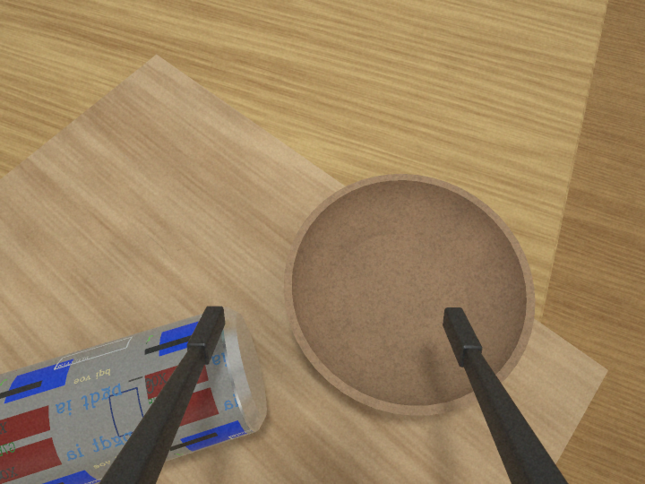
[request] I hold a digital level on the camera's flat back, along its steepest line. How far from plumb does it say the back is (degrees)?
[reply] 68°.
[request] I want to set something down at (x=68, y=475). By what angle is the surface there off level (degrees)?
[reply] 53°.
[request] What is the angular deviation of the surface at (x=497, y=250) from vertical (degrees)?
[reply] 18°.
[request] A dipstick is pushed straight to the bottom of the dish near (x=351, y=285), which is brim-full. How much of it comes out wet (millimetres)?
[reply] 29 mm.
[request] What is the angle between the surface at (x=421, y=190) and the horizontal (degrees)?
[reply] 81°.
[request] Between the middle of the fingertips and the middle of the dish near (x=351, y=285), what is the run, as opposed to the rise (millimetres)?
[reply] 39 mm.
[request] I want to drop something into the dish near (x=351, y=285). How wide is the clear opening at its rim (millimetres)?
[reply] 103 mm.
